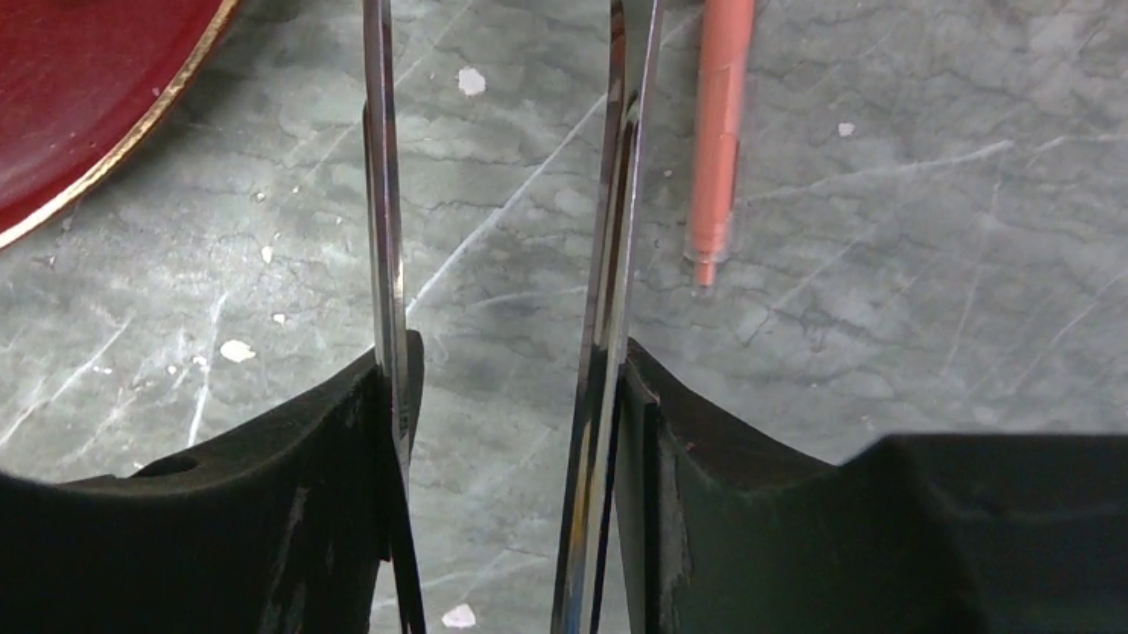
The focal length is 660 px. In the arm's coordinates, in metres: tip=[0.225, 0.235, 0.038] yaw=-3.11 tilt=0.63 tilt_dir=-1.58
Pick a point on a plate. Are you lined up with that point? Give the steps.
Plate: at (32, 78)
Spot straight below the gripper: (515, 307)
Offset right in the image ≈ -0.112 m
Offset up in the image ≈ 0.061 m
Image right, in the arm's axes = (cos(yaw), sin(yaw)) = (cos(-3.11), sin(-3.11)) = (-1.000, -0.032)
Image up, in the arm's axes = (-sin(yaw), cos(yaw)) = (0.032, -1.000)
Move = offset right × image right + offset up × image up = -0.112 × (-1.000, -0.032) + 0.061 × (0.032, -1.000) = (0.114, -0.057) m
New position = tip + move = (0.225, 0.235) + (0.114, -0.057) = (0.339, 0.178) m
Distance to move = √(0.114² + (-0.057)²) = 0.127 m
Lined up (within 0.02 m)? 0.127 ≥ 0.02, so no
